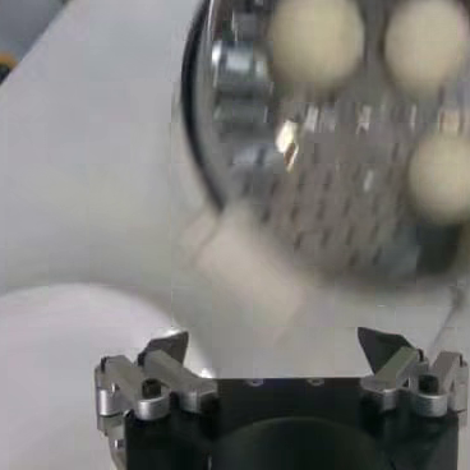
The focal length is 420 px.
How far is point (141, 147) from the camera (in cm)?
44.4
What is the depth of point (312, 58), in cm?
31.2
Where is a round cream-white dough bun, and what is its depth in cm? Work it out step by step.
Position in the image: (317, 33)
Opposite edges: (270, 45), (363, 45)
Size in pixels = 363 − 270 = 93 px
Actual size ≈ 7.2 cm
Distance = focal length × actual size / size in pixels = 420 × 7.2 / 93 = 32.5 cm
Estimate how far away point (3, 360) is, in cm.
40.2
